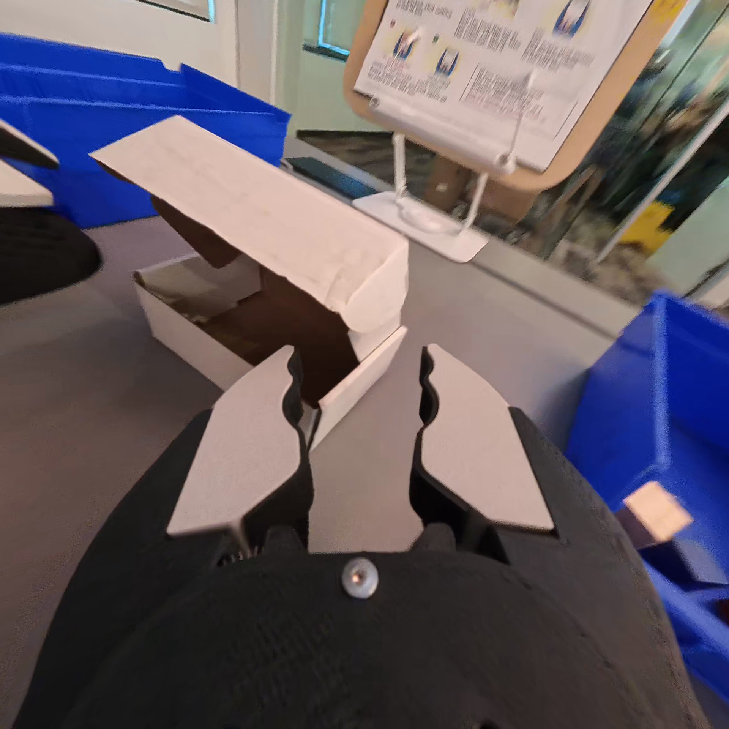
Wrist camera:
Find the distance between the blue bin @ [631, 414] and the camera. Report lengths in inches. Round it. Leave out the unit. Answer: 7
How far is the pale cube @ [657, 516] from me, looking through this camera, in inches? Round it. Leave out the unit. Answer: 7
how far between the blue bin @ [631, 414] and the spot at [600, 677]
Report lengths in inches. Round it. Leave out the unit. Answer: 8
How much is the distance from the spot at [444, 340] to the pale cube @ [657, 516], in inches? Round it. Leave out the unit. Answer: 8
